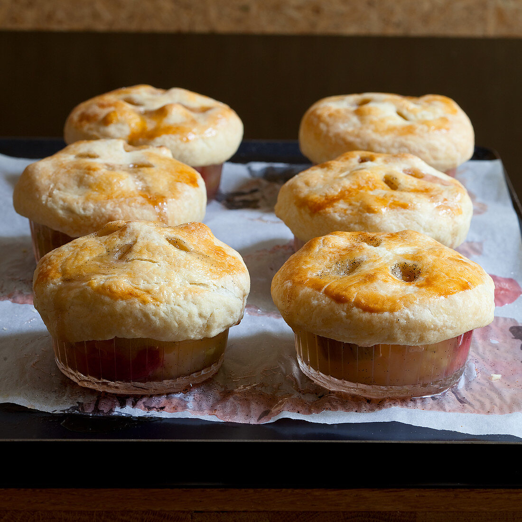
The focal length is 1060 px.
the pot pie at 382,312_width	11.4 centimeters
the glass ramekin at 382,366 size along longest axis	8.6 centimeters
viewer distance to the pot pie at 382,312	53.3 centimeters
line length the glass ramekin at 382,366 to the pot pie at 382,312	3.4 centimeters
